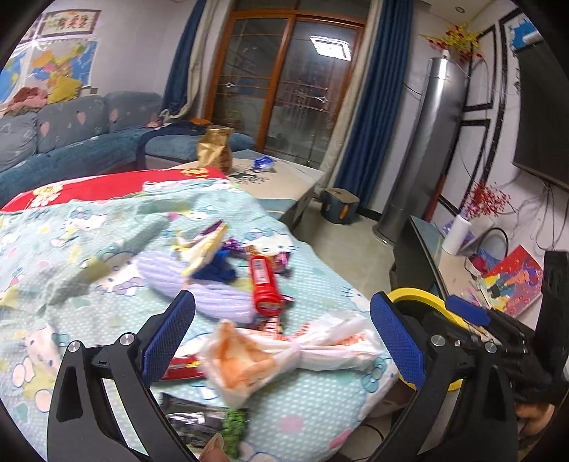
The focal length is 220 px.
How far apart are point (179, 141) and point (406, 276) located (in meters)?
1.920

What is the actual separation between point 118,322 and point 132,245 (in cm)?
12.6

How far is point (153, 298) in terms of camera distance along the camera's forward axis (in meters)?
0.219

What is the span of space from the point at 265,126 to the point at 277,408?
2570 mm

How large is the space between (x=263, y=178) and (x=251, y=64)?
194.8cm

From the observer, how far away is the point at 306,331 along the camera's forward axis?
19.1 cm

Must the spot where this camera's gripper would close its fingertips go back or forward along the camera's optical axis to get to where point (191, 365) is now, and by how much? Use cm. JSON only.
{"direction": "forward", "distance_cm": 2.6}

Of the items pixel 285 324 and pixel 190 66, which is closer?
pixel 285 324

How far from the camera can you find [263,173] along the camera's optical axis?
125.7cm

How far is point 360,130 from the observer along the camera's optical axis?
1.785m

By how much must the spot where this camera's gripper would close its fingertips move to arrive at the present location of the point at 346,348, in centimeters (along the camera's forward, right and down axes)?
(5.4, 6.2, 7.7)

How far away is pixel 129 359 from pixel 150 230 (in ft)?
0.964

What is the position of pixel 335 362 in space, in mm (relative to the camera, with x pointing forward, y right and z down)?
(177, 50, 122)

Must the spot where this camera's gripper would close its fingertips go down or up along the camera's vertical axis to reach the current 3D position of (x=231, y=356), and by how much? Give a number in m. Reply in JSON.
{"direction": "down", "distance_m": 0.061}

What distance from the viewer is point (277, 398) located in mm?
157

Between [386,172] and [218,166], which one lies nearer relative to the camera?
[218,166]

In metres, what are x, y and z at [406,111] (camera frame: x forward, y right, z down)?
(1.621, 1.193, -1.181)

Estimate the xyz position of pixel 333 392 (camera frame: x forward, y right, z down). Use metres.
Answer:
(0.170, 0.050, 0.158)

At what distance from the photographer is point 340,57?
176.4 cm

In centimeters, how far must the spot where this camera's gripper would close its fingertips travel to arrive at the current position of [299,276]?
19.2

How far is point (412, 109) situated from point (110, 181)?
7.615 ft

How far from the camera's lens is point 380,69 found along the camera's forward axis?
4.641 ft

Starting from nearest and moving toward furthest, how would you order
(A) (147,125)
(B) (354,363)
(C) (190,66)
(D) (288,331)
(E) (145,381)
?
(E) (145,381) < (B) (354,363) < (D) (288,331) < (C) (190,66) < (A) (147,125)

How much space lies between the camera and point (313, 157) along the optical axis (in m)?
2.382

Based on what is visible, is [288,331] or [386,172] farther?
[386,172]

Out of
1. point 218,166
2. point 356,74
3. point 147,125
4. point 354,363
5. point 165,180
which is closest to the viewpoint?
point 354,363

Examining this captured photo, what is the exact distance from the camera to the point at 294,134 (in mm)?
2344
